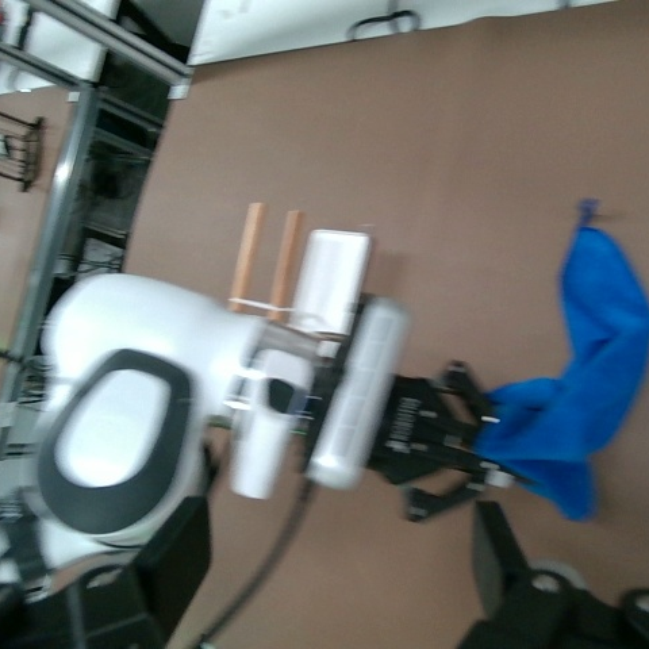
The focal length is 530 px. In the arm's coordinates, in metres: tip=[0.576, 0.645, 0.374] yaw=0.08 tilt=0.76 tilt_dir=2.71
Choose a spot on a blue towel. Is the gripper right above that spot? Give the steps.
Blue towel: at (555, 419)
Where the gripper would land: (645, 470)
Error right in the picture ≈ -0.051 m
Error up in the picture ≈ 0.043 m
Picture right, in the arm's axes = (cos(yaw), sin(yaw)) = (cos(0.08), sin(0.08)) = (0.997, 0.080)
Picture up, in the arm's axes = (-sin(yaw), cos(yaw)) = (-0.080, 0.997)
Move = error right * picture right + error up * picture up = -0.051 * (0.997, 0.080) + 0.043 * (-0.080, 0.997) = (-0.054, 0.039) m
Goal = tip + move = (0.576, 0.645) + (-0.054, 0.039) = (0.522, 0.684) m
Length of the move = sqrt((-0.054)^2 + 0.039^2) = 0.067 m
Lined up (within 0.02 m)? 0.067 >= 0.02, so no
